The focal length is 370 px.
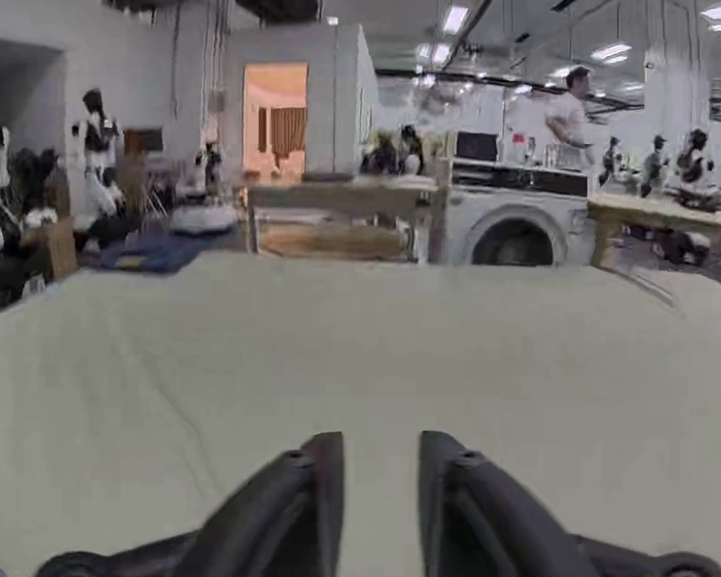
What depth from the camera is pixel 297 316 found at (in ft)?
2.154

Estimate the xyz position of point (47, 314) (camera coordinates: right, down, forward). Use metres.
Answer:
(-0.621, 0.058, 0.575)

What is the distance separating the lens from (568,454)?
33.4cm

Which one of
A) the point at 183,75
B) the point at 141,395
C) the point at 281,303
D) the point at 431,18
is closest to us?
the point at 141,395

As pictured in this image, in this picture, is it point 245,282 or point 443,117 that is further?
point 443,117

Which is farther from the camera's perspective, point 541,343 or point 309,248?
point 309,248

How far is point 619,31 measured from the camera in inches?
197.03

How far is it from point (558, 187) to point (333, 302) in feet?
3.533

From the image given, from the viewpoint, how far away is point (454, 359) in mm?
531

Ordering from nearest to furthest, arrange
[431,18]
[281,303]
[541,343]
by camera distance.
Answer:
1. [541,343]
2. [281,303]
3. [431,18]

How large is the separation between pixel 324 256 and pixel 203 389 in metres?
1.162

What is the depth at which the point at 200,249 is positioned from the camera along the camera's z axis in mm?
1026

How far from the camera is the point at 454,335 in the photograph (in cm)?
60.4

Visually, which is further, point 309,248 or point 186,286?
point 309,248

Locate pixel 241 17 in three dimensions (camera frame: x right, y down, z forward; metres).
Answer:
(-2.117, -4.667, 5.174)

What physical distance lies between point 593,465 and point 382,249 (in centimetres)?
141.2

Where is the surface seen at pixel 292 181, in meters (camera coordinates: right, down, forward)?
(-0.297, -0.461, 1.558)

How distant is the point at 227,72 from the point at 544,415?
6.867 metres

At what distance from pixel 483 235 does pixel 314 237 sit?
2.795 feet

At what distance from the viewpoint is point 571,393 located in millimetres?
437

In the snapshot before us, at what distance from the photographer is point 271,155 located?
623.3cm

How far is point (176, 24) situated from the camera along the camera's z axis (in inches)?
180.76

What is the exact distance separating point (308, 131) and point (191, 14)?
2895 millimetres
